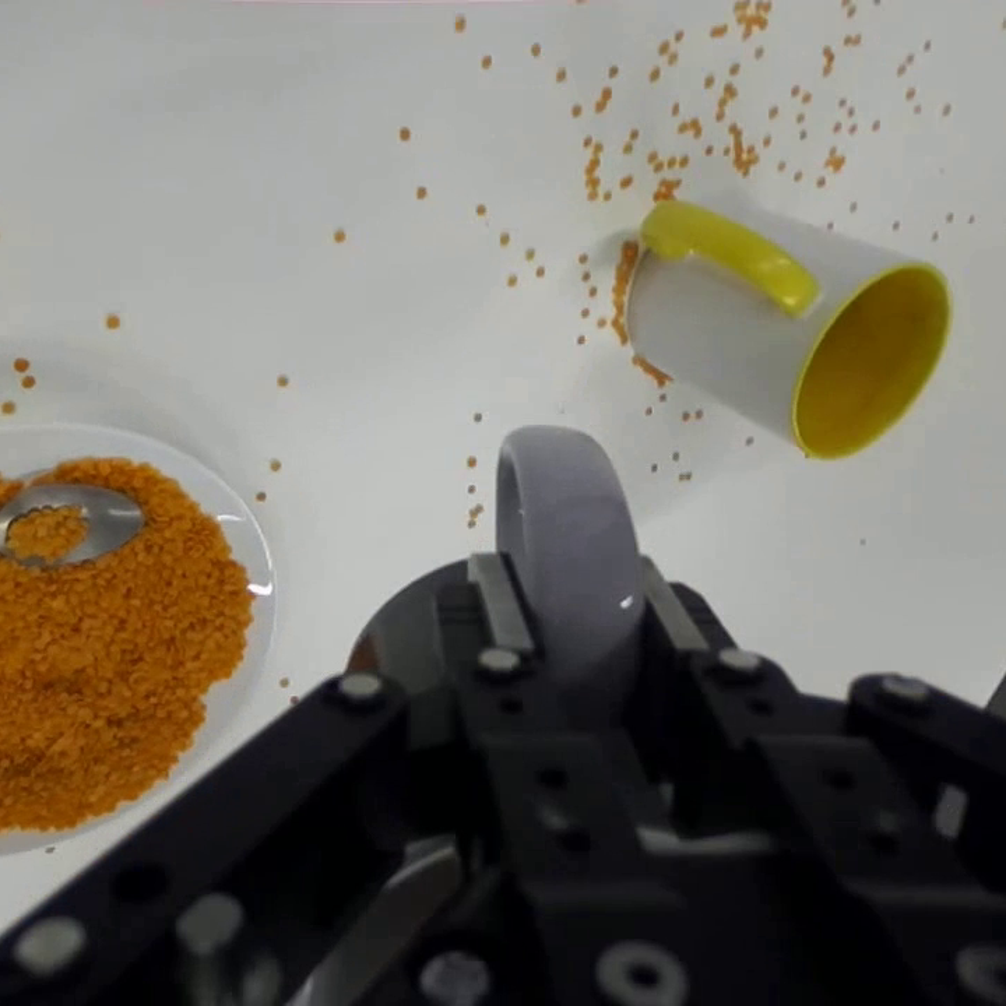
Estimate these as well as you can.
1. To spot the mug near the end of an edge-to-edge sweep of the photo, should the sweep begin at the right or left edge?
Left.
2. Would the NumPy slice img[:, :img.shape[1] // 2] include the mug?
No.
